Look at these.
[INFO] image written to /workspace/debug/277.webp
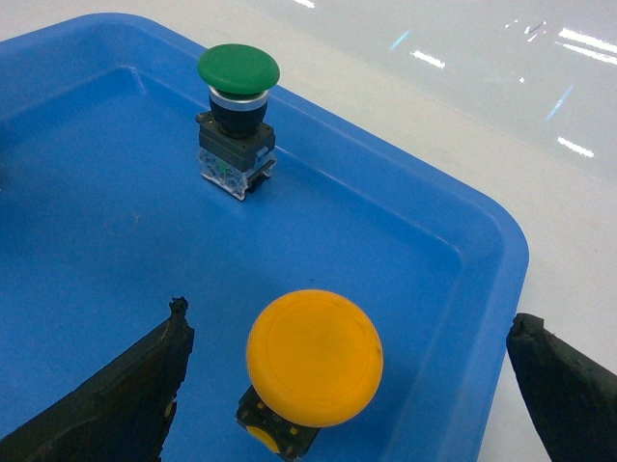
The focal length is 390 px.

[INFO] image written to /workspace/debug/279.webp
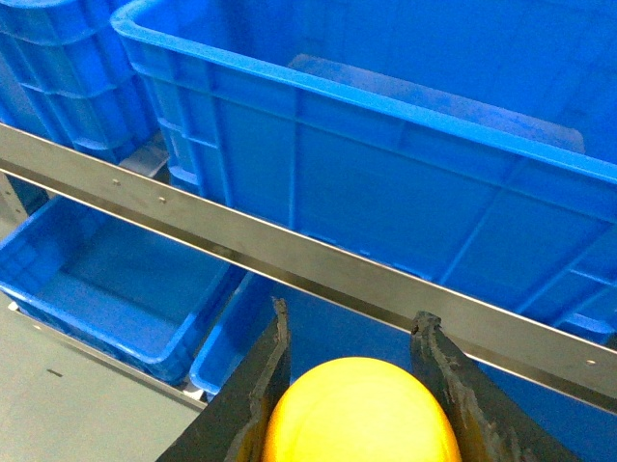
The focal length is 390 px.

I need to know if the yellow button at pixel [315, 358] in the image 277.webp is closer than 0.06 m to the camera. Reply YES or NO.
NO

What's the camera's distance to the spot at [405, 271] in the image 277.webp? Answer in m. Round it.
0.22 m

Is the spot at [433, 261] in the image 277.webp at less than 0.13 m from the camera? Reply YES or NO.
NO

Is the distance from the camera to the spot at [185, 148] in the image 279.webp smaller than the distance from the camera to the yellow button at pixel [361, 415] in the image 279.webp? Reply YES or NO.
NO

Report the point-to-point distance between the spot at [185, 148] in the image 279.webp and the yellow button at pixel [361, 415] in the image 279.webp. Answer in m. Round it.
0.30 m

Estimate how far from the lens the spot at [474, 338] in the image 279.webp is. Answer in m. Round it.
0.35 m

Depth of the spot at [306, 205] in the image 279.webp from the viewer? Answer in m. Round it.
0.32 m

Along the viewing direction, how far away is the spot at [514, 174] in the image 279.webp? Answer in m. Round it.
0.22 m

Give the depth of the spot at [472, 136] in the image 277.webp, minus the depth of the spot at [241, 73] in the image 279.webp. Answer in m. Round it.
0.08 m

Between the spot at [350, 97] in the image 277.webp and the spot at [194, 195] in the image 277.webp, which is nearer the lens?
The spot at [194, 195] in the image 277.webp

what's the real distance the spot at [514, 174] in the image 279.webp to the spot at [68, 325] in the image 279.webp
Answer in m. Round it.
0.80 m

